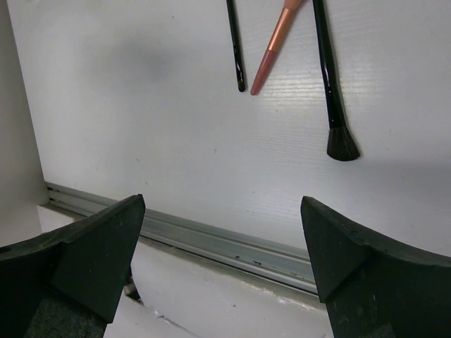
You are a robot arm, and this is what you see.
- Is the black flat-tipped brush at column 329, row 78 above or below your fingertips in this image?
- Above
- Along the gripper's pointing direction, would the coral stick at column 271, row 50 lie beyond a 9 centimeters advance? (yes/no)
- Yes
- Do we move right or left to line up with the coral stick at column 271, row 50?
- Right
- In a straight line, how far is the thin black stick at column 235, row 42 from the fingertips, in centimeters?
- 21.8 centimeters
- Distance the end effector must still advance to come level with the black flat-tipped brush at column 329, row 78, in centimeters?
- 14.5 centimeters
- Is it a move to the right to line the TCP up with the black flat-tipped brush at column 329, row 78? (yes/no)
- Yes
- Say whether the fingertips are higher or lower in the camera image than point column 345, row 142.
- Lower
